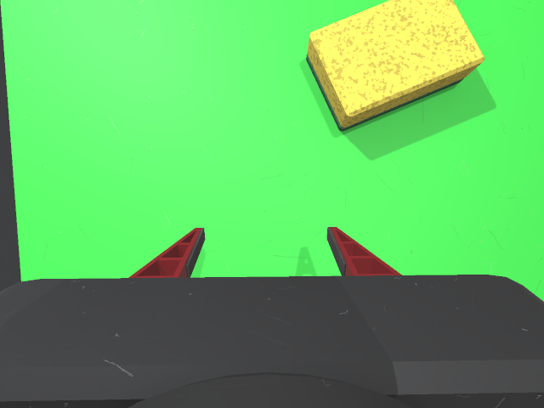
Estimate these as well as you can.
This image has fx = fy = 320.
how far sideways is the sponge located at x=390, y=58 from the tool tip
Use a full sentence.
To be in line with the sponge located at x=390, y=58, the fingertips should slide 0.073 metres right.
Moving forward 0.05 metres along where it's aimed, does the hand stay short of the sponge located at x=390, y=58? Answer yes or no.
yes
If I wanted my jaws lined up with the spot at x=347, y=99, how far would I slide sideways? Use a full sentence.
The off-center distance of the spot at x=347, y=99 from the gripper centerline is 0.047 metres right.
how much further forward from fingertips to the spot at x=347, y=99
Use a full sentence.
Along the gripper's pointing direction, the spot at x=347, y=99 lies ahead of the fingertips by 0.054 metres.
